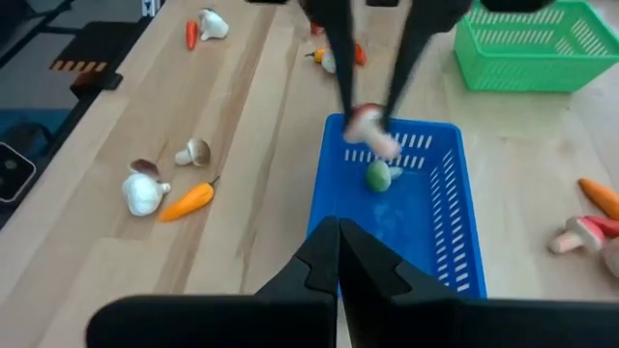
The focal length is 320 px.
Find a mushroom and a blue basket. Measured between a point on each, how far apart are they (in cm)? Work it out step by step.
Mushroom: at (194, 155), depth ≈ 30.0 cm
Blue basket: at (418, 217), depth ≈ 27.8 cm
Gap across the image ≈ 21.3 cm
Depth gap = 30.0 − 27.8 = 2.2 cm
Straight-line distance = √(gap across the image² + depth gap²) = √(21.3² + 2.2²) = 21.4 cm
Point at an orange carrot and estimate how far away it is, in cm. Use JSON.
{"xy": [603, 196], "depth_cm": 27.9}
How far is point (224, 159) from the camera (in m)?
0.322
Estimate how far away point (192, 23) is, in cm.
43.6
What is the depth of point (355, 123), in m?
0.181
